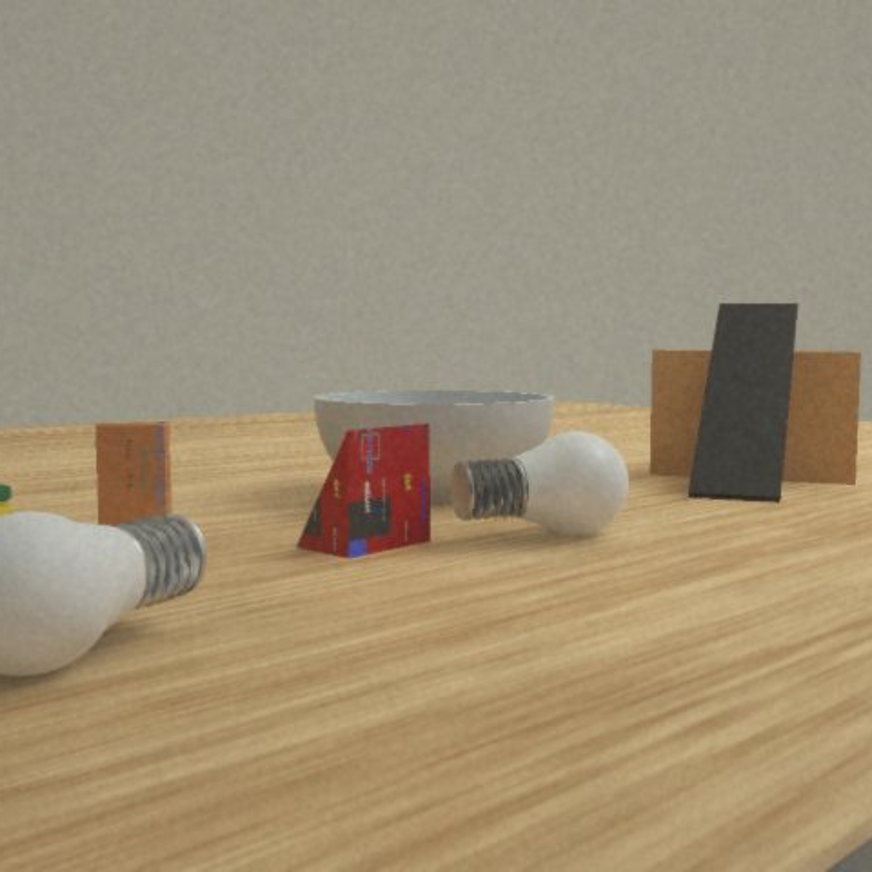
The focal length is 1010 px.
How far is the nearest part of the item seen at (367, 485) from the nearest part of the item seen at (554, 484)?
9 mm.
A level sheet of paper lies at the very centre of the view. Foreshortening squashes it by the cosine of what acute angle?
84 deg.
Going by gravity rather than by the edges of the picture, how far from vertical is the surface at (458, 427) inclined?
8 deg.
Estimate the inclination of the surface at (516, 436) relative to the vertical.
14 deg.
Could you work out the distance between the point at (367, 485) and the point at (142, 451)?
101 mm.
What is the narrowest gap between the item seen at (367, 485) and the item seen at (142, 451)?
57 mm.
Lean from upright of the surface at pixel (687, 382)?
0 deg.
